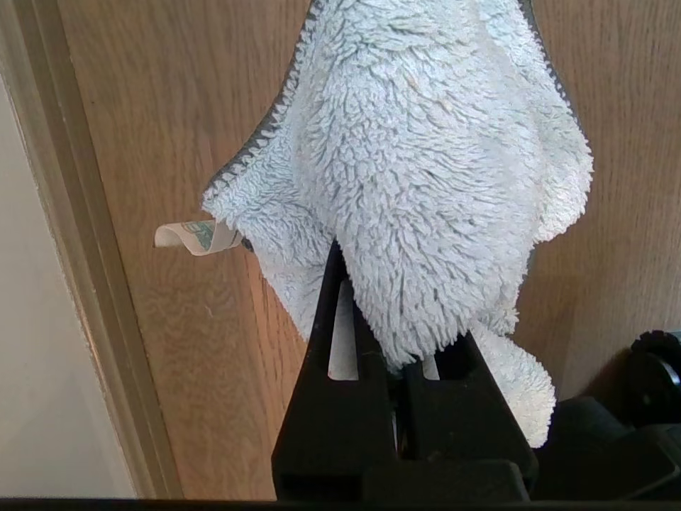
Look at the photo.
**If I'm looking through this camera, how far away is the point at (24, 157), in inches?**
14.9in.

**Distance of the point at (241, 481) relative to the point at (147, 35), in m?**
Close to 0.556m.

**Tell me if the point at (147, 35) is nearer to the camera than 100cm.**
Yes.

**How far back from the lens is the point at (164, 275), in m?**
Maybe 0.508m.

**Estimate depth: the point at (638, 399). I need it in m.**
Approximately 0.495m.

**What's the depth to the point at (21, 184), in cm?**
About 37.4cm.

